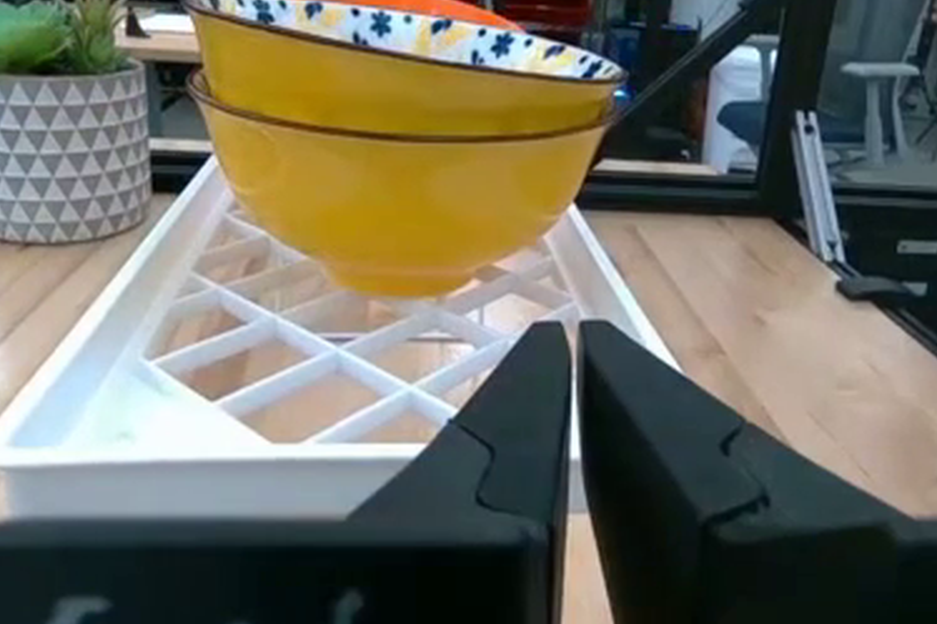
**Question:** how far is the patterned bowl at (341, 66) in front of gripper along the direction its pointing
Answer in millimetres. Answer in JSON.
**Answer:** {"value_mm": 83}

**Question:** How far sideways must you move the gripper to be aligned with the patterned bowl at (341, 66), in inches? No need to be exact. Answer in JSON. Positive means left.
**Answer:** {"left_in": 2}

